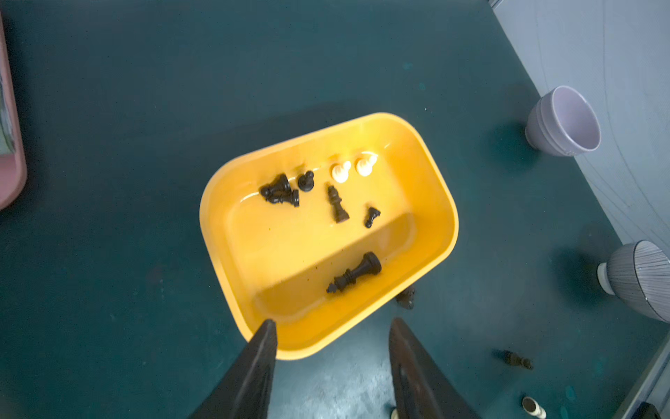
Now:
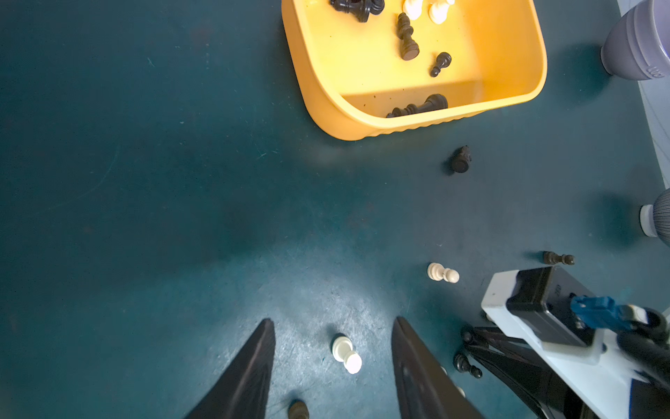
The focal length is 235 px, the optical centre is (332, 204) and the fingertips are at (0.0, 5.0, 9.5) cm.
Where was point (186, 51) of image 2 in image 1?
[143, 294]
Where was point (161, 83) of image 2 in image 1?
[123, 333]
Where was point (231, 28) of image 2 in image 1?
[181, 258]
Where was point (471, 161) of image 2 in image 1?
[414, 293]
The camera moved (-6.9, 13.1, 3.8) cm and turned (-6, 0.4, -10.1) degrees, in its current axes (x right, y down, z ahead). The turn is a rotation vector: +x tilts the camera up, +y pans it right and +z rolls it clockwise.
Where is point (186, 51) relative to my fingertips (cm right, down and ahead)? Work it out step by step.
Same point in image 1: (143, 294)
Lens distortion: small, but non-square pixels can throw off triangulation
Depth ≈ 17.6 cm
Right of the camera ≈ -10.9 cm
Down from the camera ≈ -10.7 cm
From the fingertips = (right, down, depth) - fingertips = (-10.9, -10.7, 17.6) - (0.0, 5.0, 9.5) = (-10.9, -15.7, 8.1) cm
Between the fingers? no
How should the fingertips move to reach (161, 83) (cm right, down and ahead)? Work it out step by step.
Same point in image 1: (123, 333)
Lens distortion: small, but non-square pixels can throw off triangulation
Depth ≈ 16.9 cm
Right of the camera ≈ -12.3 cm
Down from the camera ≈ -8.2 cm
From the fingertips = (right, down, depth) - fingertips = (-12.3, -8.2, 16.9) - (0.0, 5.0, 9.5) = (-12.3, -13.2, 7.4) cm
Between the fingers? no
